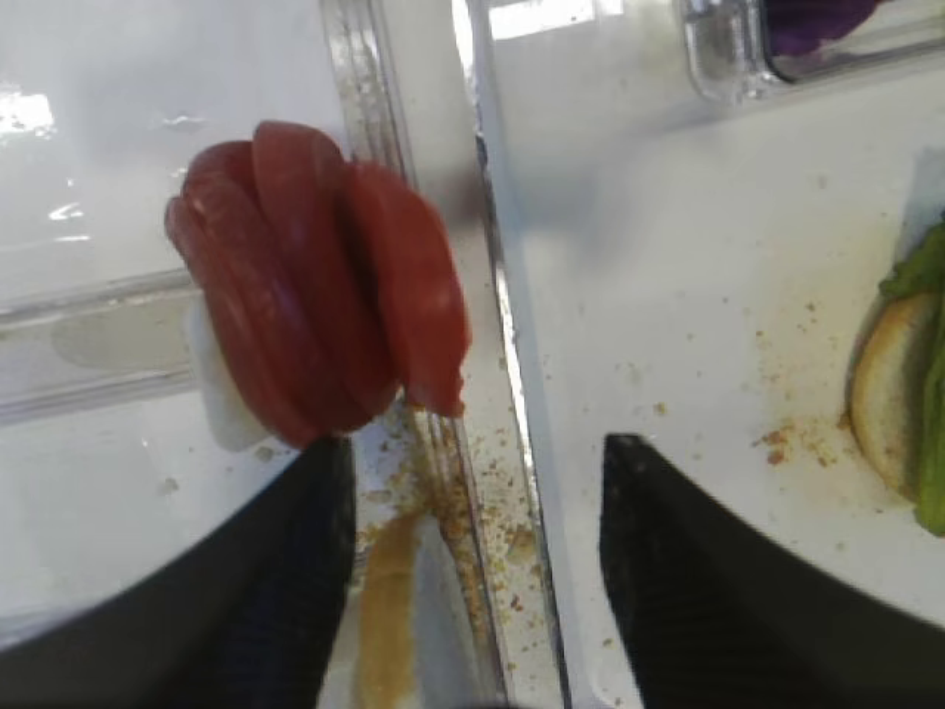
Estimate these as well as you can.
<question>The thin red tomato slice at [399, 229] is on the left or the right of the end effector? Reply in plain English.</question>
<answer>Confirmed: left.</answer>
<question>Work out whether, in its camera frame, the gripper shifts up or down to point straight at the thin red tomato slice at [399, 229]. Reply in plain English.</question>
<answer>Up in the wrist-cam view.</answer>
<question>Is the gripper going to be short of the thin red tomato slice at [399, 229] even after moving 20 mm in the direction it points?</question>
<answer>yep</answer>
